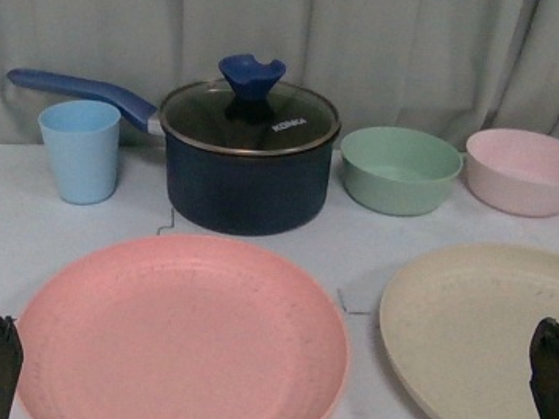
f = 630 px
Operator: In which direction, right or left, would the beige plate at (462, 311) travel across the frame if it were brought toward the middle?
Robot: left
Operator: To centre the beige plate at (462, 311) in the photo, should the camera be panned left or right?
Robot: right
